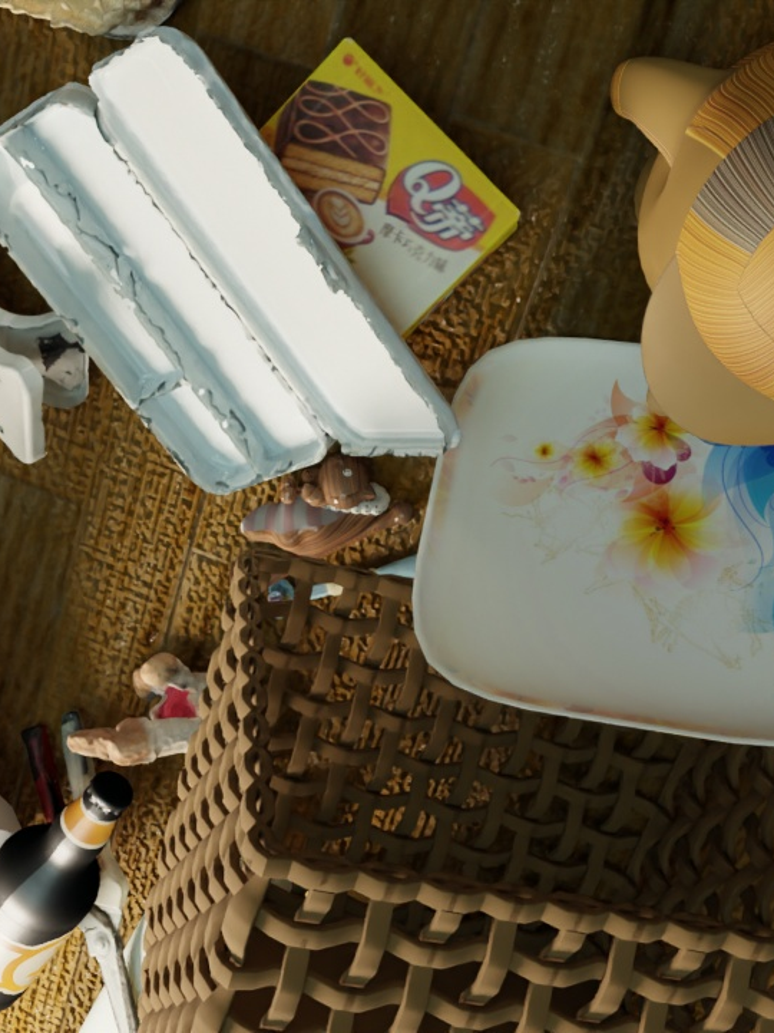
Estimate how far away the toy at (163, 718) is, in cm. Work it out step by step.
Edges: (73, 754), (174, 656)
Real size ≈ 7.6 cm
Size in the image = sqrt((174 - 73)^2 + (754 - 656)^2) = 141 px
Focal length ≈ 1320 px
Depth = focal length * real size / size in the image = 1320 * 7.6 / 141 = 71.1 cm
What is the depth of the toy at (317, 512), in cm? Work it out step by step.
Edges: (241, 530), (414, 509)
Real size ≈ 8.7 cm
Size in the image = sqrt((414 - 241)^2 + (530 - 509)^2) = 174 px
Depth = focal length * real size / size in the image = 1320 * 8.7 / 174 = 66.0 cm
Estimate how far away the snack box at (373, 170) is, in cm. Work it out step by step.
Edges: (291, 93), (467, 275)
Real size ≈ 11.0 cm
Size in the image = sqrt((467 - 291)^2 + (275 - 93)^2) = 253 px
Depth = focal length * real size / size in the image = 1320 * 11.0 / 253 = 57.4 cm
